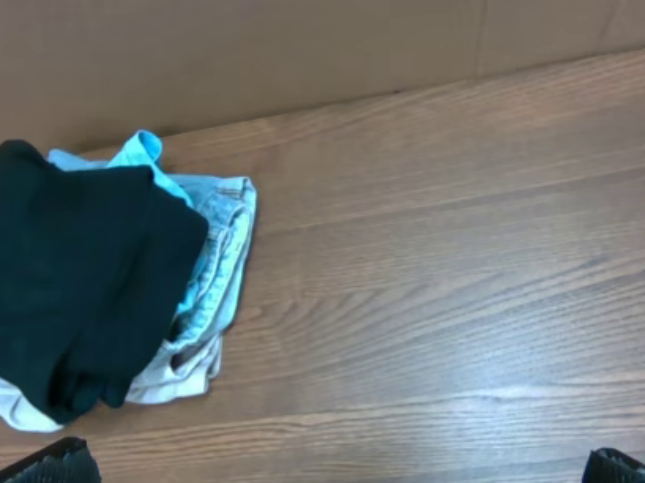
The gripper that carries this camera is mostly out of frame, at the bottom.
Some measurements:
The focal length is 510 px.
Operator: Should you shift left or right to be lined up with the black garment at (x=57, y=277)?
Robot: left
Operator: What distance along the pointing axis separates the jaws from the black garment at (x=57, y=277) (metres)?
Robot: 0.308 m
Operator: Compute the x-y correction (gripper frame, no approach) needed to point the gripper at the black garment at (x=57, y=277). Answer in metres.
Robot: left 0.236 m, then down 0.106 m
